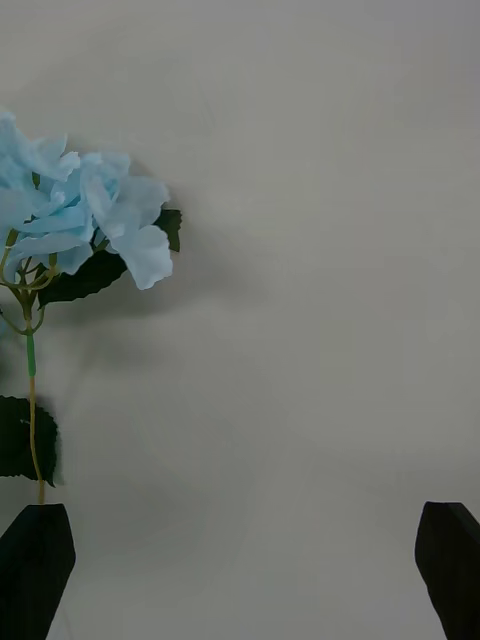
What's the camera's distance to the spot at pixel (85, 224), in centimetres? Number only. 17.4
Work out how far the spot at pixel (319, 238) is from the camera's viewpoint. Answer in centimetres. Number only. 22.9
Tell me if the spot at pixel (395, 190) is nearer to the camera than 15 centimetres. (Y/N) N
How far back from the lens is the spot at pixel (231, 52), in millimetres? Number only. 217
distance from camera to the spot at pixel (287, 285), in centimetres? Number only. 23.9
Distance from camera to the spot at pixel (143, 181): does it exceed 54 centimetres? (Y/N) N
